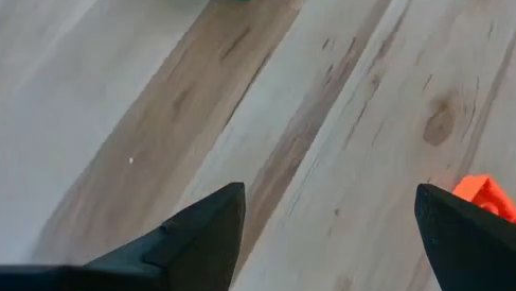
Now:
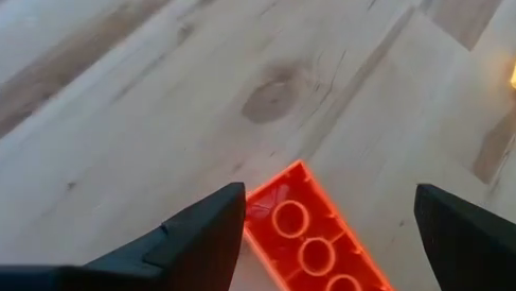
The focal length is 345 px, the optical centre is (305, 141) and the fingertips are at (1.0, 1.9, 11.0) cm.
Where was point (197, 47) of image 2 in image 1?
[385, 94]
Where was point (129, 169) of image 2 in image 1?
[367, 194]
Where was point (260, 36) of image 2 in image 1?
[421, 78]
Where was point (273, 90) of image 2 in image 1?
[439, 118]
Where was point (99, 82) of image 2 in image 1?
[331, 133]
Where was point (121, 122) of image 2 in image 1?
[353, 161]
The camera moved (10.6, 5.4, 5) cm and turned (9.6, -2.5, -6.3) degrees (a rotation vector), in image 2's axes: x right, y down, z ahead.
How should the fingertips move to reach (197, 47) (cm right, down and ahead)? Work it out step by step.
Match in image 1: (385, 94)
Lens distortion: small
Without the rotation = (385, 94) rotated by (-9.6, 2.5, 6.3) degrees = (402, 162)
Shift in x = 402 - 197 = 205 px
Pixels from centre = 402 - 305 = 97 px
Depth = (focal length * move right - pixels from centre * move ahead) / shift = (345 * 10.6 - 97 * 5) / 205 = (3657 - 485) / 205 = 3172 / 205 = 15.5 cm
Right of the camera = (x - centre x) * depth / focal length = (197 - 305) * 15.5 / 345 = -4.9 cm
Down from the camera = (y - centre y) * depth / focal length = (47 - 141) * 15.5 / 345 = -4.2 cm
From the fingertips = (right, down, depth) - fingertips = (-4.9, -4.2, 15.5) - (1.0, 1.9, 11.0) = (-5.9, -6.1, 4.5) cm
Between the fingers? no
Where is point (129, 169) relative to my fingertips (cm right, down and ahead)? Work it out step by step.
Match in image 1: (367, 194)
Lens distortion: small
Without the rotation = (367, 194) rotated by (-9.6, 2.5, 6.3) degrees = (376, 264)
Shift in x = 376 - 129 = 247 px
Pixels from centre = 376 - 305 = 71 px
Depth = (focal length * move right - pixels from centre * move ahead) / shift = (345 * 10.6 - 71 * 5) / 247 = (3657 - 355) / 247 = 3302 / 247 = 13.4 cm
Right of the camera = (x - centre x) * depth / focal length = (129 - 305) * 13.4 / 345 = -6.8 cm
Down from the camera = (y - centre y) * depth / focal length = (169 - 141) * 13.4 / 345 = 1.1 cm
From the fingertips = (right, down, depth) - fingertips = (-6.8, 1.1, 13.4) - (1.0, 1.9, 11.0) = (-7.8, -0.8, 2.4) cm
Between the fingers? no
